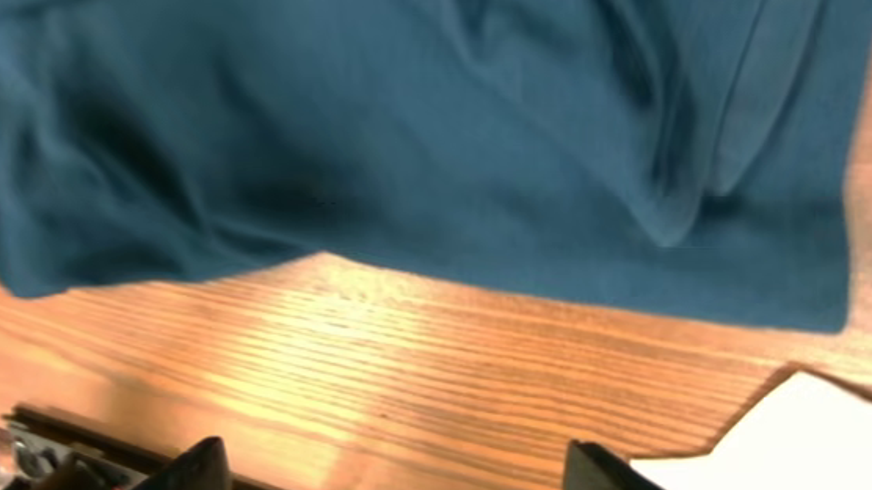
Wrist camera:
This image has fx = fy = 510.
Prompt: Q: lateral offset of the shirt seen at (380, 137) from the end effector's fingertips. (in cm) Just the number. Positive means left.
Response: +1.5

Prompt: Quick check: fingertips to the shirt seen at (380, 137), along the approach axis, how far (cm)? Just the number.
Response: 18.6

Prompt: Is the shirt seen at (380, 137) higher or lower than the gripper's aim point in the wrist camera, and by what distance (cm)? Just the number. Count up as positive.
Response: +2.9

